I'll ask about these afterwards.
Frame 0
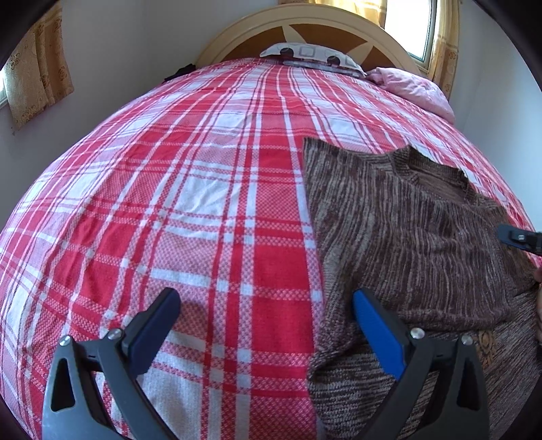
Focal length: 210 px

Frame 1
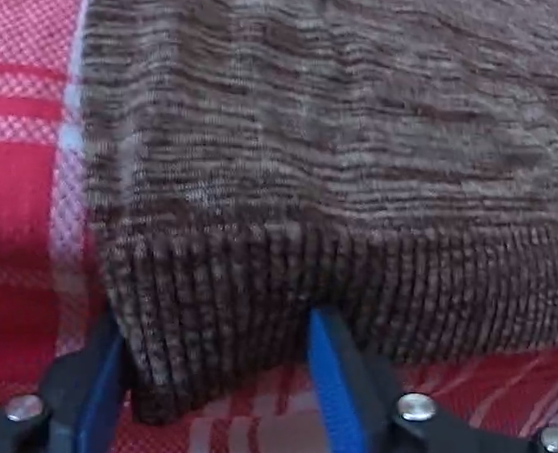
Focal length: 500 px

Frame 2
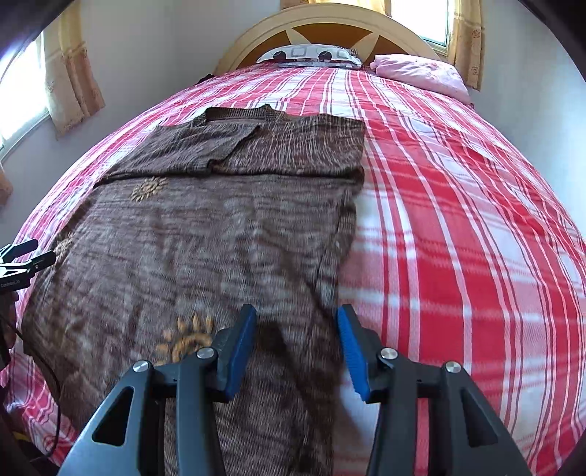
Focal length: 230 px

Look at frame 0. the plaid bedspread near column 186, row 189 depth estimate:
17 centimeters
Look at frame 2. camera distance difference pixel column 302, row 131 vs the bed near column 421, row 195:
9 centimeters
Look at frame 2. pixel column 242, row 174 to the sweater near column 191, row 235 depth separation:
6 centimeters
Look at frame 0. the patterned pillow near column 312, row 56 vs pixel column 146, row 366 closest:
pixel column 146, row 366
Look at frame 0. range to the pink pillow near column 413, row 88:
75 centimeters
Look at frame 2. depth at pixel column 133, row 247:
17 centimeters
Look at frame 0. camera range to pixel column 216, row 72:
64 centimeters
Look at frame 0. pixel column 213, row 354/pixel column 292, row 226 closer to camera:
pixel column 213, row 354
